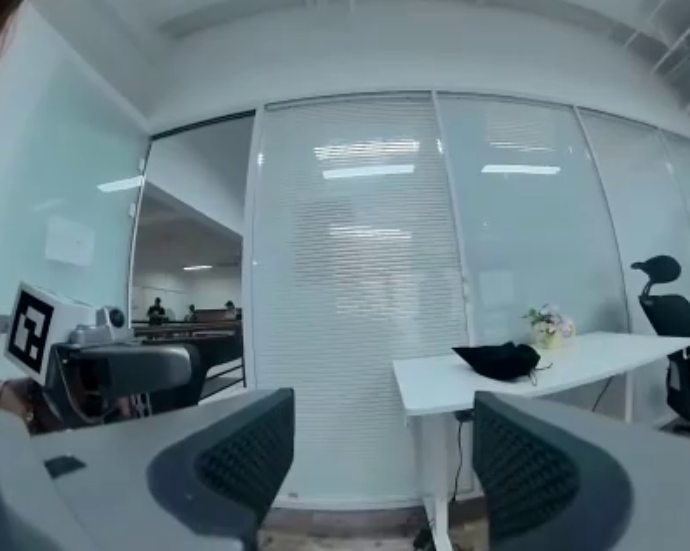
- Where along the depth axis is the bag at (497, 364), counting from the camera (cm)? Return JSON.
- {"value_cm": 74.9}
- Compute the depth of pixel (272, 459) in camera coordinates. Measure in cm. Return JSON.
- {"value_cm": 7.9}
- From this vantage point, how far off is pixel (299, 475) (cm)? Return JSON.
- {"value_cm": 118.2}
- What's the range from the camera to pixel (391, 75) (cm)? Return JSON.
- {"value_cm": 145.1}
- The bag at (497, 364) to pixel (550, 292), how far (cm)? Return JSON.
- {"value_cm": 75.3}
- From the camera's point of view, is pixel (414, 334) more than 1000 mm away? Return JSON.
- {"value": true}
